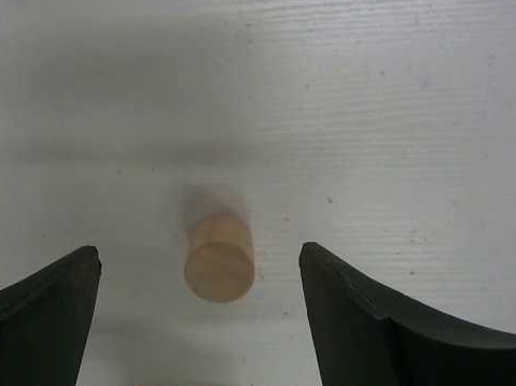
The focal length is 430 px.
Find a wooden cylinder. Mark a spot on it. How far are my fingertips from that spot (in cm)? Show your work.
Where the fingertips would meet: pixel (199, 252), depth ≈ 14.9 cm
Wooden cylinder: pixel (220, 267), depth ≈ 17.3 cm
Ahead = object depth - fingertip depth = 17.3 - 14.9 = 2.4 cm
Right of the fingertips ≈ 0.8 cm
Down from the fingertips ≈ 0.9 cm
Straight-line distance = √(ahead² + right² + down²) = √(2.4² + 0.8² + 0.9²) = 2.7 cm
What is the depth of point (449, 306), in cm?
21.0
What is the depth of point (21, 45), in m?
0.175
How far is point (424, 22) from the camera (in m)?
0.166
